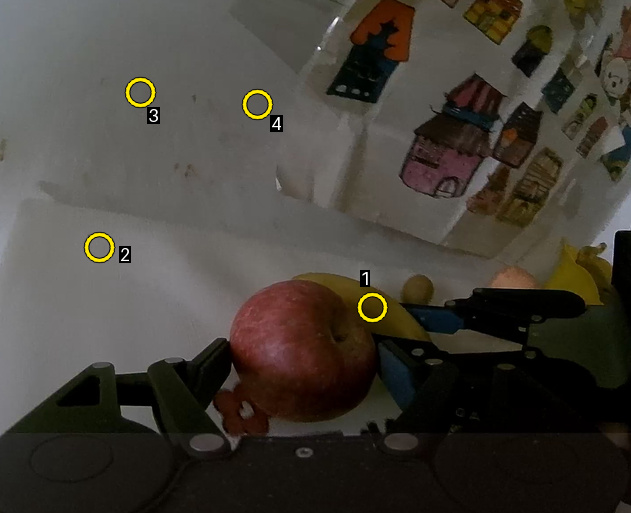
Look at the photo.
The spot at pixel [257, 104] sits 194 mm from the camera.
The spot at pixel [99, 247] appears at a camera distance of 177 mm.
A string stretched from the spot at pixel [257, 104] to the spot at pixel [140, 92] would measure 75 mm.
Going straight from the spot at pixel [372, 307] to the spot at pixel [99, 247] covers 177 mm.
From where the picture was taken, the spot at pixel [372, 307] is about 205 mm away.
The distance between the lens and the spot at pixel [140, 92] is 165 mm.
